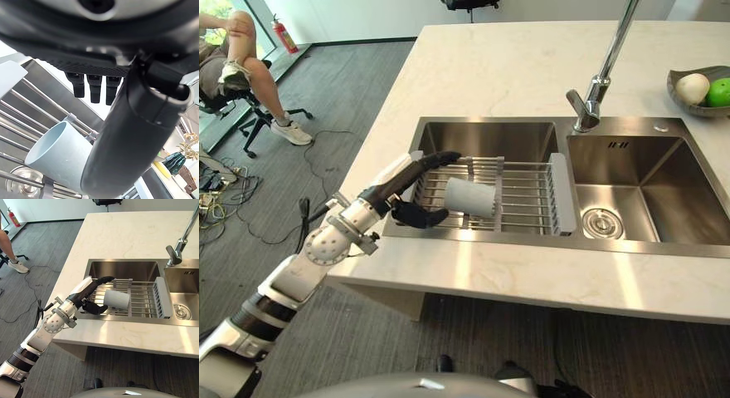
Between the surface at (92, 159) and the surface at (170, 19), what's closest to the camera?
the surface at (170, 19)
Can you tell how far the surface at (175, 29) is from the camera? A rough figure will do. Spell it out.
forty-six millimetres
What is the depth value of the surface at (128, 46)? A rough figure will do. Spell it out.
fifty-three millimetres
In terms of distance to the camera, which is greater: the surface at (74, 31) or the surface at (3, 76)?
the surface at (3, 76)
Estimate the true distance between the surface at (92, 159) and the surface at (170, 19). A rough figure will do. Spell it out.
ninety millimetres
Estimate how far from the lens the surface at (121, 159) is. A rough figure will do. Spell it out.
seventy-two millimetres
